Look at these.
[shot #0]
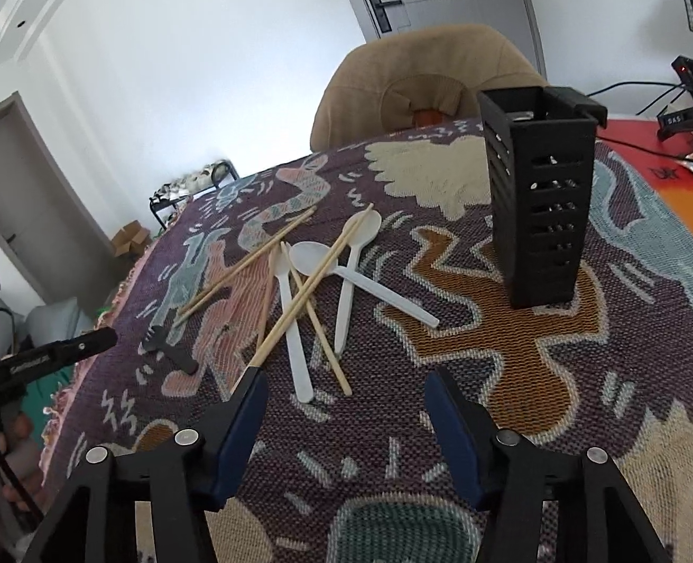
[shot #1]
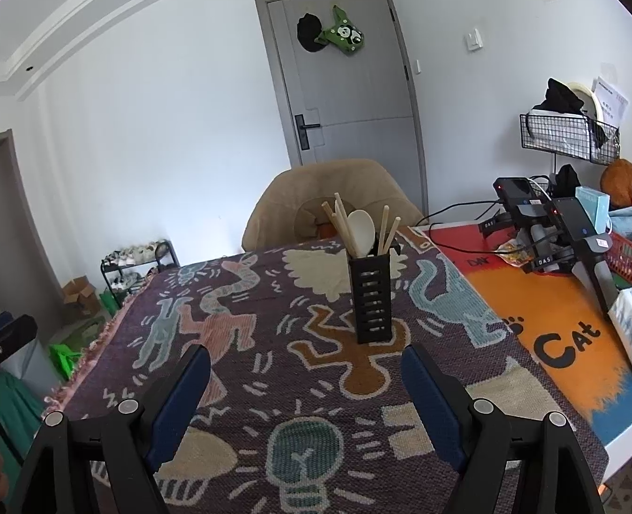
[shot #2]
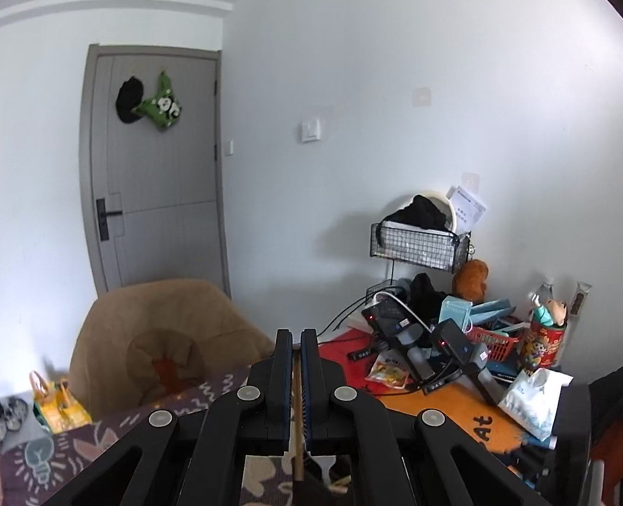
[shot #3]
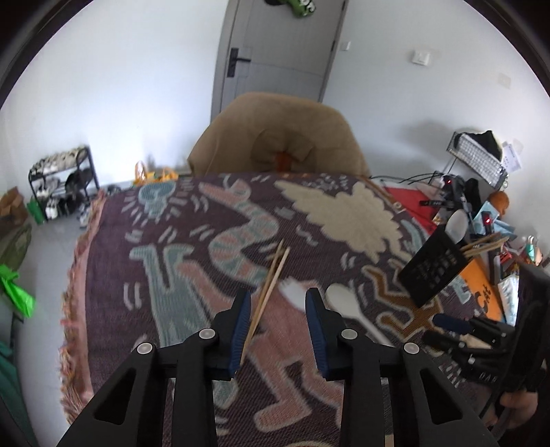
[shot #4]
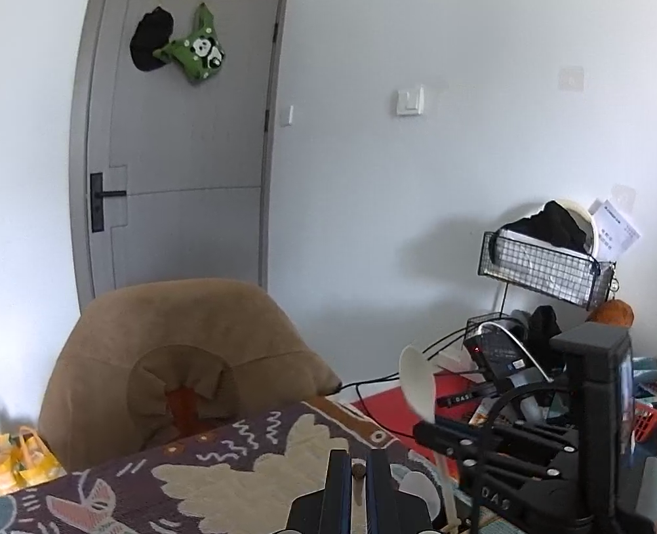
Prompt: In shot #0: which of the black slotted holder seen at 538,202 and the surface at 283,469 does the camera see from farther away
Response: The surface at 283,469.

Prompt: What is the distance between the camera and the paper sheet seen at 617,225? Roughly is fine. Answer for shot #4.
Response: Approximately 0.67 m.

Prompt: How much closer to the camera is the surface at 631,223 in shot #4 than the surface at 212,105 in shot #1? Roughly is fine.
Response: 0.96 m.

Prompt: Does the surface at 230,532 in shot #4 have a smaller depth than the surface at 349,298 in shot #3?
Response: Nope.

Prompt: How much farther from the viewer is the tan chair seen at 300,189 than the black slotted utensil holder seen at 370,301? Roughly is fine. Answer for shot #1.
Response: Approximately 0.57 m.

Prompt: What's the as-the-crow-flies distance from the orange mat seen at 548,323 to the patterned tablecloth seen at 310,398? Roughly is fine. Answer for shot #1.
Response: Approximately 0.35 m.

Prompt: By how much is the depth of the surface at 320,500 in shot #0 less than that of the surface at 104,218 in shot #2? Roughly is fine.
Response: 1.10 m.

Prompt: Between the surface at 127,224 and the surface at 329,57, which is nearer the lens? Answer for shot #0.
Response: The surface at 329,57.

